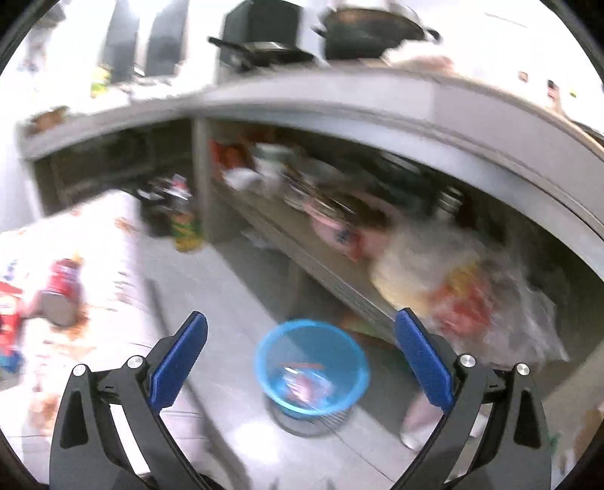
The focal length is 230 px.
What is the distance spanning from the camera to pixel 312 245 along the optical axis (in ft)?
1.975

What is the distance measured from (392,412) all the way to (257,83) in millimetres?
946

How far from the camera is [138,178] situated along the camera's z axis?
115.6 centimetres

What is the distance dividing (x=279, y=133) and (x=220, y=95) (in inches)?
21.51

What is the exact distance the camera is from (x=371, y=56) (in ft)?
1.272

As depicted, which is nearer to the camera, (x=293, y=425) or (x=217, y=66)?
(x=293, y=425)

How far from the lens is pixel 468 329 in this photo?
11.68 inches

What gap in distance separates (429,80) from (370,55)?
35.3 cm

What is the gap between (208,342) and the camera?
28.26 inches

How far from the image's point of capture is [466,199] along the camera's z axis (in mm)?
546

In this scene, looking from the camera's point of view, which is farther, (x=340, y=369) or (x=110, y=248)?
(x=340, y=369)

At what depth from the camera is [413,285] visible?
15.44 inches

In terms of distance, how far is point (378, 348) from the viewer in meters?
0.750

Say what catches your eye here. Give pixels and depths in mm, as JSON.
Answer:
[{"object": "bags", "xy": [302, 381], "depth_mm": 572}, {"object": "basket", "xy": [264, 362], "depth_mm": 477}]

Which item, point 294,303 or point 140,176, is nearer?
point 294,303

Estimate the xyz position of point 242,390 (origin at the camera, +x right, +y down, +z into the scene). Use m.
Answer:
(-0.169, 0.426, 0.591)

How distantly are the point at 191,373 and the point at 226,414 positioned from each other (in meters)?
0.177

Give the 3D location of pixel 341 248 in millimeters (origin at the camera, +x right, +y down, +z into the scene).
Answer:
(101, -1, 557)
